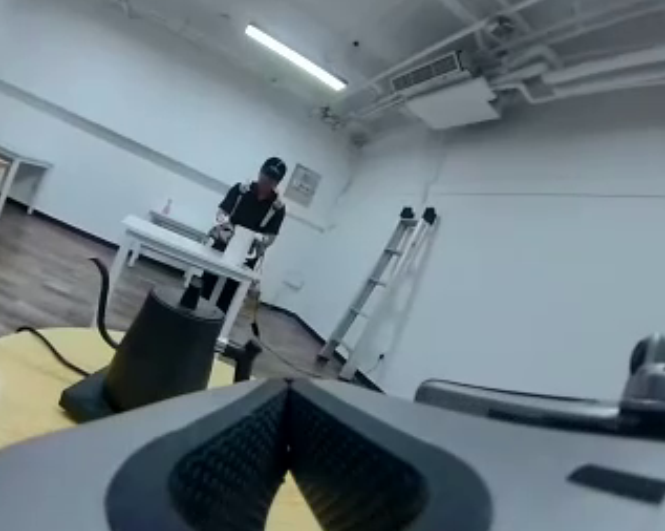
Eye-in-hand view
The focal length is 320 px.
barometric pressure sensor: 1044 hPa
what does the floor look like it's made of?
wood or wood-look planks

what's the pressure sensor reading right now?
it's reading 1044 hPa.

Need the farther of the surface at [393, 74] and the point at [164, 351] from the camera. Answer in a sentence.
Ranking the surface at [393, 74] and the point at [164, 351] by depth, the farther comes out as the surface at [393, 74].

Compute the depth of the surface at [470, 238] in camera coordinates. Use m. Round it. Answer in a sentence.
In camera coordinates, the surface at [470, 238] has a depth of 3.1 m.

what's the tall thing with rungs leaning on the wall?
it's a ladder.

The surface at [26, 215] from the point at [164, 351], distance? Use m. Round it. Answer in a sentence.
Taking depth into account, the surface at [26, 215] and the point at [164, 351] are 4.9 m apart.

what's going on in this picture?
a tilted view of a mostly bare white room shows a person in a dark cap working at a white table, with gripper jaws in the foreground.

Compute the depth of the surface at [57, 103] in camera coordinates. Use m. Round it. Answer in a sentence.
Looking through the camera, the surface at [57, 103] is about 3.1 m away.

